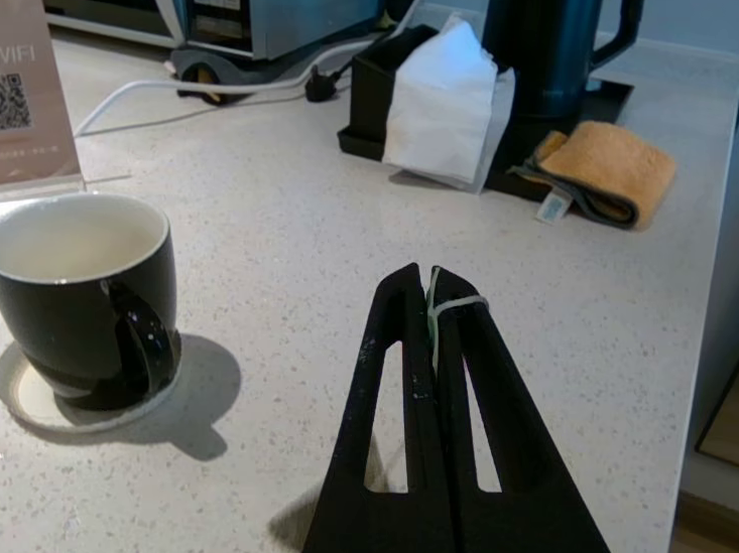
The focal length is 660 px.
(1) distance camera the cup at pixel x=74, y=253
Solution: 36.2 centimetres.
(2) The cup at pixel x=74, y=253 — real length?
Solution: 11.7 centimetres.
